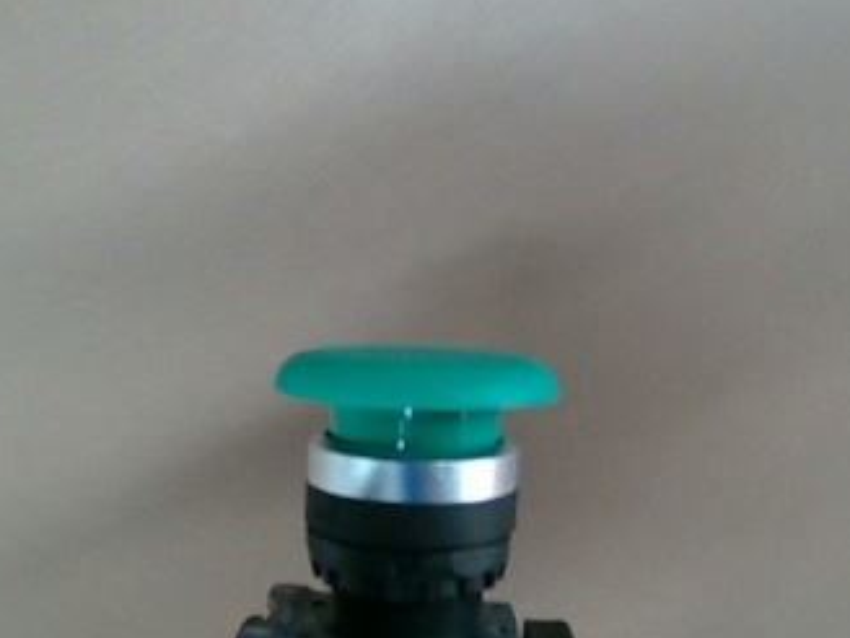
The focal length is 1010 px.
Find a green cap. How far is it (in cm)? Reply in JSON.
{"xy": [413, 379], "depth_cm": 13.4}
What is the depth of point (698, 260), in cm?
27.7
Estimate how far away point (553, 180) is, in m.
0.271
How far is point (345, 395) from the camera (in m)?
0.136
